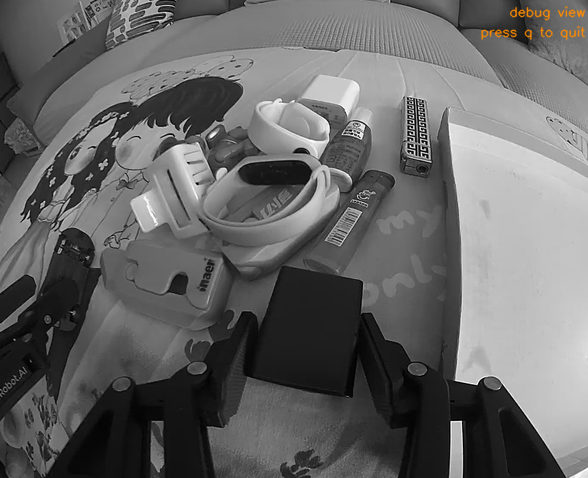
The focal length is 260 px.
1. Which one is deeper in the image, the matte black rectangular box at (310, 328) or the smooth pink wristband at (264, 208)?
The smooth pink wristband
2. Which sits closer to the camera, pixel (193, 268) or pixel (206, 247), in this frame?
Pixel (193, 268)
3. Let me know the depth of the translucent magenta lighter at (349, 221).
Approx. 132 mm
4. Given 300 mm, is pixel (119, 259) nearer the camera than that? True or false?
True
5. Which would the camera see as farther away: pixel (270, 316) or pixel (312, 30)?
Pixel (312, 30)
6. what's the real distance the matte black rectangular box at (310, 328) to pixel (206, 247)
Approx. 83 mm
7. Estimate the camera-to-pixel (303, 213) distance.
Approx. 115 mm
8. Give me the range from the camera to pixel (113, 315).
Approx. 136 mm
